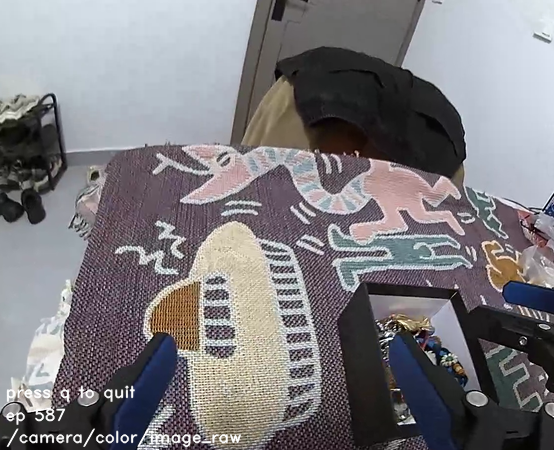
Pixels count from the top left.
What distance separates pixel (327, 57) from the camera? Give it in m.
0.588
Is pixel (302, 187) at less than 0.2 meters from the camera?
No
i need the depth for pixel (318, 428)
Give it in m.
0.181
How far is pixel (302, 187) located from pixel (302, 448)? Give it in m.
0.312
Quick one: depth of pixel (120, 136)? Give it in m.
1.499
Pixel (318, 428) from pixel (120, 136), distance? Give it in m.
1.730
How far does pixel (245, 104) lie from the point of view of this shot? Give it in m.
1.560
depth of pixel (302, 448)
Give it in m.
0.167
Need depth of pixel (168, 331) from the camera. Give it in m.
0.216
